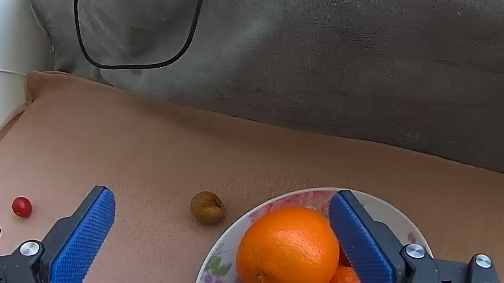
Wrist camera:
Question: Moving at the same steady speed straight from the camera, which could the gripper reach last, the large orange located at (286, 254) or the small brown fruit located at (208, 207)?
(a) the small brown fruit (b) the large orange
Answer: a

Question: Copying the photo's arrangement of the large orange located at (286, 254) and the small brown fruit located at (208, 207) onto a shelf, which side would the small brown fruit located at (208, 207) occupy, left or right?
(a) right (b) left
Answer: b

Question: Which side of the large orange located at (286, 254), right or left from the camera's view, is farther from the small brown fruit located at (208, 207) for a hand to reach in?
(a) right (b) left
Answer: a

